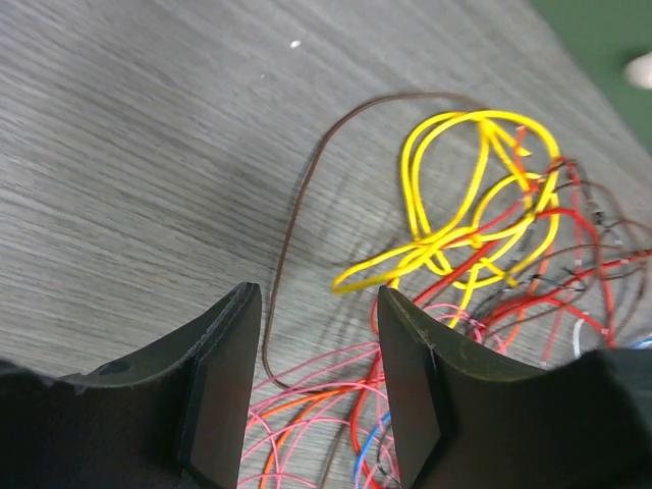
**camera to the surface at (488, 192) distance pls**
8.1 inches

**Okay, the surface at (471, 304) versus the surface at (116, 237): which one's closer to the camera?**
the surface at (116, 237)

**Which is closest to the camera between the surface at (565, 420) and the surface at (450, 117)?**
the surface at (565, 420)

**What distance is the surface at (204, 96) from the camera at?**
5.9 inches

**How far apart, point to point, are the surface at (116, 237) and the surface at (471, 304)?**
6.9 inches

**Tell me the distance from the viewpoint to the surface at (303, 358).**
7.4 inches

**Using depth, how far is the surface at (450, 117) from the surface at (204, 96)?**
4.4 inches

